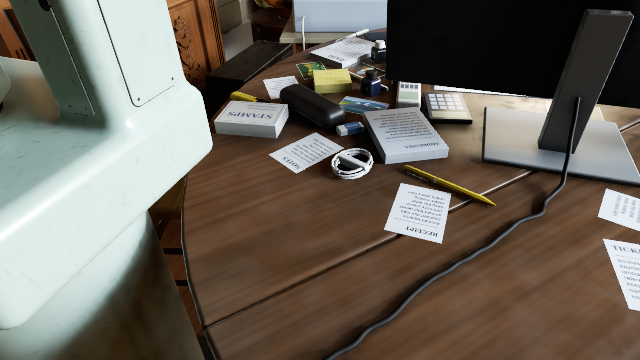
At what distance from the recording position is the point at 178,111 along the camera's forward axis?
1.365 feet

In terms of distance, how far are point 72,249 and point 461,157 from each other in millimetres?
521

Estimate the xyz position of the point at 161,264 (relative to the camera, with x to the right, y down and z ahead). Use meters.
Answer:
(-0.241, 0.129, 0.605)

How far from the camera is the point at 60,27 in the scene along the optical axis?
1.027 ft

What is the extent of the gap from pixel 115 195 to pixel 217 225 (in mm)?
165

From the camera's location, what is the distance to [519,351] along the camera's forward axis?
0.365 metres

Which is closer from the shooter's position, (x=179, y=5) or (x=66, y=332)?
(x=66, y=332)

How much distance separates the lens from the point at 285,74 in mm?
893

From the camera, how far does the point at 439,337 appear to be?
37.8 cm

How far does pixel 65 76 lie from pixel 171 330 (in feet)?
1.454

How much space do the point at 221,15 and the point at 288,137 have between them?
1.791m

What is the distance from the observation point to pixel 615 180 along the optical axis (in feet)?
1.804

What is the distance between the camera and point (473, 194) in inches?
20.94

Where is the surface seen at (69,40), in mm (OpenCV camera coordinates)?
(-200, -112, 318)

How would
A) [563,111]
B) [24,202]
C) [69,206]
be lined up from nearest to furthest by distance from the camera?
[24,202], [69,206], [563,111]

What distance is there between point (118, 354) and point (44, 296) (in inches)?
11.06

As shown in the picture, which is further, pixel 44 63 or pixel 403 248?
pixel 403 248

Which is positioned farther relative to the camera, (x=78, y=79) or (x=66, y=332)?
(x=66, y=332)

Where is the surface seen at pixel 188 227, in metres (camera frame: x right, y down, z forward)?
(-0.168, 0.061, 0.507)

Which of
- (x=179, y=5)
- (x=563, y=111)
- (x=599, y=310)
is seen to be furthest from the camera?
(x=179, y=5)

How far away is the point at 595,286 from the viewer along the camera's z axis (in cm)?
42.0

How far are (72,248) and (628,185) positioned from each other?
0.668 m

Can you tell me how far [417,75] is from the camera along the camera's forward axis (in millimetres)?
678
